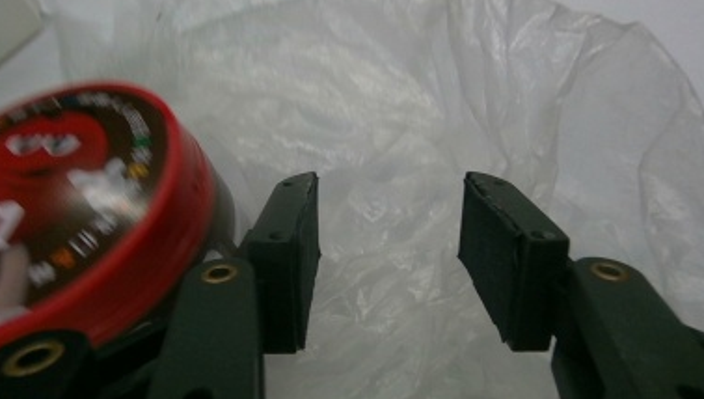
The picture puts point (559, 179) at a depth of 15 cm.
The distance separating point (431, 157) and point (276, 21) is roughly 14 cm.
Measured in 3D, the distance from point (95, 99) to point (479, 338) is 12 cm.
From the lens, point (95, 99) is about 10 cm away.
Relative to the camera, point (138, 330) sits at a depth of 7 cm.
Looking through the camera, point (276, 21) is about 24 cm away.
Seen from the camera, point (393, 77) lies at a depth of 19 cm.
